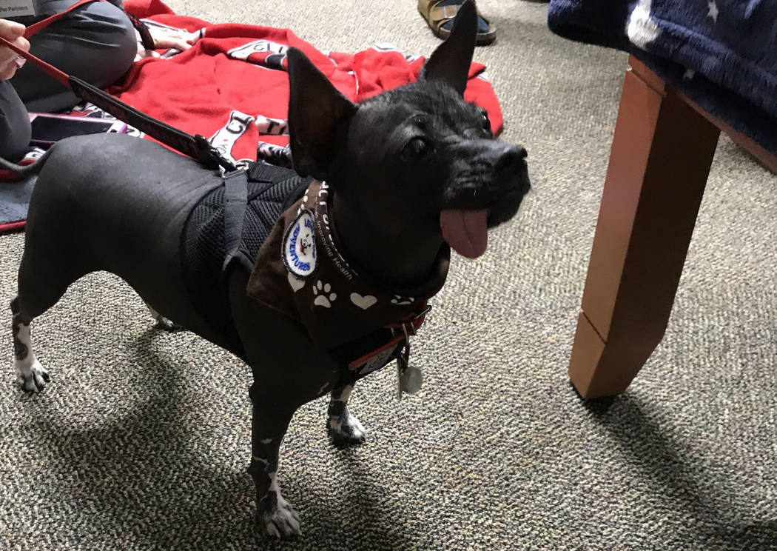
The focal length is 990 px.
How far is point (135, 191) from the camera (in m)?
0.938
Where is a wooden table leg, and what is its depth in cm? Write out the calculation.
Location: (639, 233)
Opposite edges: (604, 394), (670, 89)
Size in the image = sqrt((670 - 604)^2 + (394 - 89)^2) = 312 px
True size ≈ 32.2 cm
Distance = focal length * true size / size in the image = 990 * 32.2 / 312 = 102.2 cm
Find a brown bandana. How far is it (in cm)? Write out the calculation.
Location: (328, 278)
Opposite edges: (262, 244), (413, 317)
Size in the image = sqrt((413 - 262)^2 + (317 - 244)^2) = 168 px
True size ≈ 14.1 cm
Distance = focal length * true size / size in the image = 990 * 14.1 / 168 = 83.1 cm
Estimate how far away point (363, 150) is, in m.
0.789
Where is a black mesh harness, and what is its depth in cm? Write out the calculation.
Location: (232, 232)
Opposite edges: (192, 301), (271, 164)
Size in the image = sqrt((271 - 192)^2 + (301 - 164)^2) = 158 px
True size ≈ 14.3 cm
Distance = focal length * true size / size in the image = 990 * 14.3 / 158 = 89.6 cm
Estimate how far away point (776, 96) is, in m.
0.713
